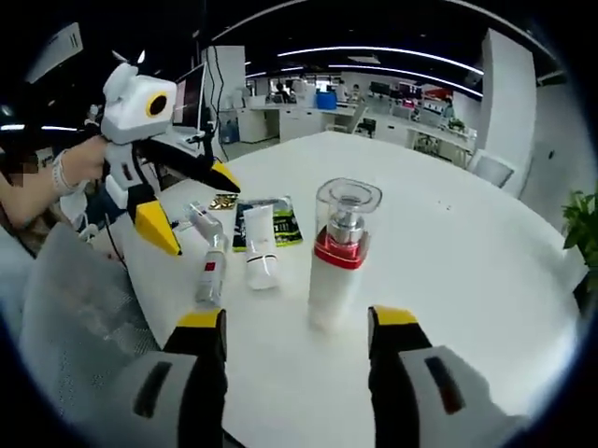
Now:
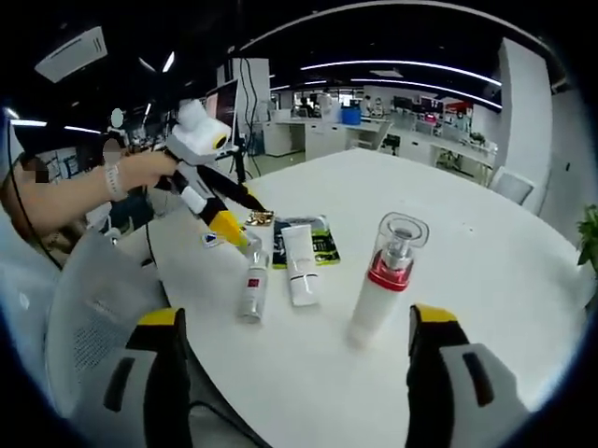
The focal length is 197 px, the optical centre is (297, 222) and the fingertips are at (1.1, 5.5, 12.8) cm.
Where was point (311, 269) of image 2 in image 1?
[269, 250]
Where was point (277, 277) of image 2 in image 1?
[237, 260]
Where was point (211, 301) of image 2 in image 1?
[172, 287]
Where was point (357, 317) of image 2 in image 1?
[312, 300]
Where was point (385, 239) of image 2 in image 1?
[329, 208]
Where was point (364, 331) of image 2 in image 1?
[324, 316]
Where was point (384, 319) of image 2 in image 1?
[342, 302]
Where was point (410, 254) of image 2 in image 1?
[362, 224]
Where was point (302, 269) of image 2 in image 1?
[259, 250]
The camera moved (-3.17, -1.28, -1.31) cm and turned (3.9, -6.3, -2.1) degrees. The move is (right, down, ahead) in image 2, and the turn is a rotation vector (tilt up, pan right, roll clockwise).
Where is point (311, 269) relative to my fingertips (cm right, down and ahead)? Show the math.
Match in image 1: (269, 250)
Lens distortion: small
Corrected for the turn = (269, 250) rotated by (-3.9, 6.3, 2.1) degrees = (289, 263)
Disparity in x = 289 − 311 = -22 px
Pixels from centre = 289 − 297 = -8 px
Depth = (focal length × move right − pixels from centre × move ahead) / disparity = (197 × (-3.17) − (-8) × (-1.31)) / (-22) = (-624.49 − 10.48) / (-22) = -634.97 / (-22) = 28.9 cm
Right of the camera = (x − centre x) × depth / focal length = (311 − 297) × 28.9 / 197 = 2.1 cm
Down from the camera = (y − centre y) × depth / focal length = (269 − 222) × 28.9 / 197 = 6.9 cm
Offset = (right, down, depth) − fingertips = (2.1, 6.9, 28.9) − (1.1, 5.5, 12.8) = (1.0, 1.4, 16.1) cm
Between the fingers? no
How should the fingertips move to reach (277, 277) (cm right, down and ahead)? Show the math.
Match in image 1: (237, 260)
Lens distortion: too large to triangulate
Depth by eye ≈ 31.1 cm
Right of the camera ≈ -3.3 cm
Down from the camera ≈ 8.9 cm
Offset = (right, down, depth) − fingertips = (-3.3, 8.9, 31.1) − (1.1, 5.5, 12.8) = (-4.4, 3.4, 18.3) cm
Between the fingers? no
